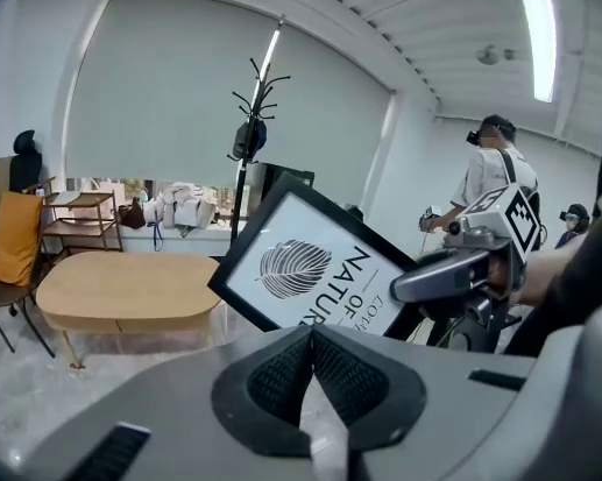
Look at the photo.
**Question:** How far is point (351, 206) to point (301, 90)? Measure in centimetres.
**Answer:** 156 cm

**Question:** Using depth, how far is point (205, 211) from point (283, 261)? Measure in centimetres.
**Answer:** 154 cm

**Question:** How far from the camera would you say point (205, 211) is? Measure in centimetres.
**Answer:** 143 cm

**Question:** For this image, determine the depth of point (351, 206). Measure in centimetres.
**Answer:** 235 cm

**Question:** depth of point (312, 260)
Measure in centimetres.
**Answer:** 16 cm

